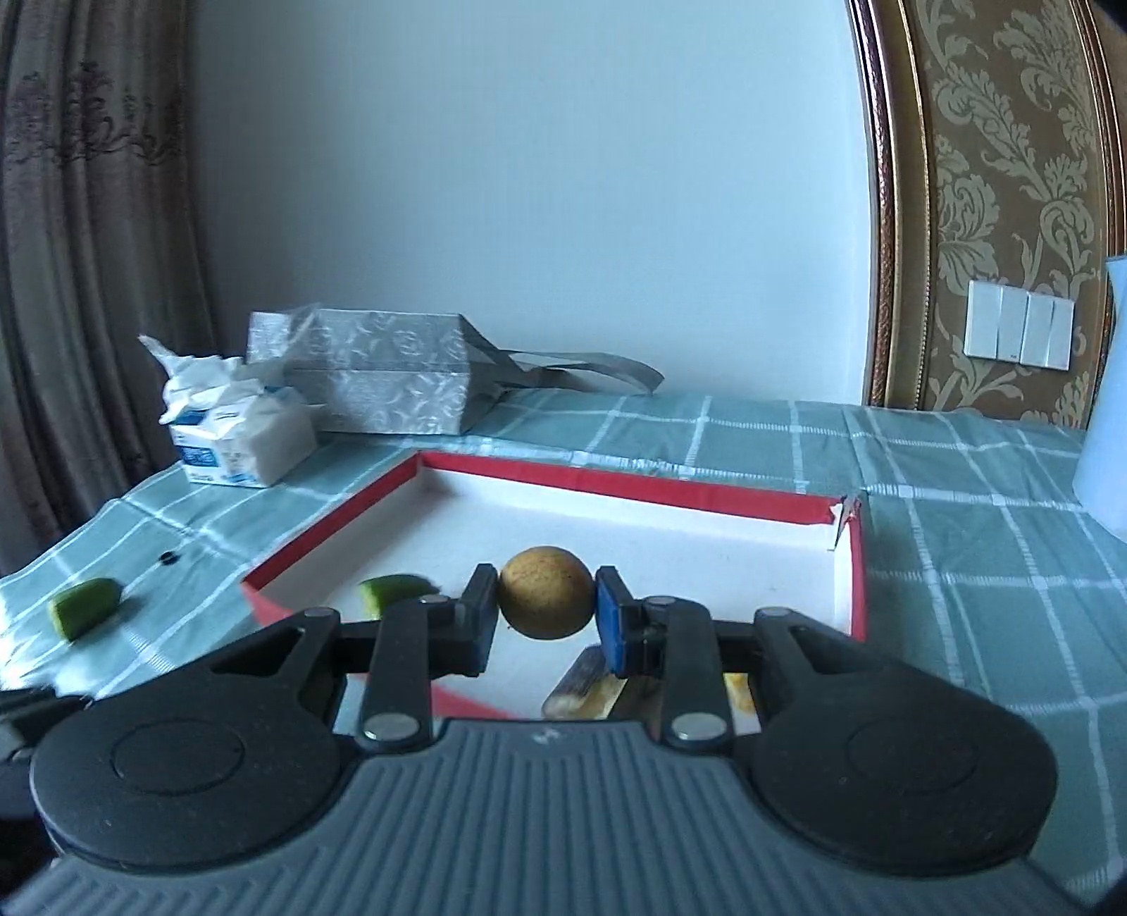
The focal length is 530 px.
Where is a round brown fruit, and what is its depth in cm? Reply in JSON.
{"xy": [546, 596], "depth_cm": 12.4}
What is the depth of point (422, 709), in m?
0.061
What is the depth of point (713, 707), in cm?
6.0
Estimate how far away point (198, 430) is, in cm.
43.6
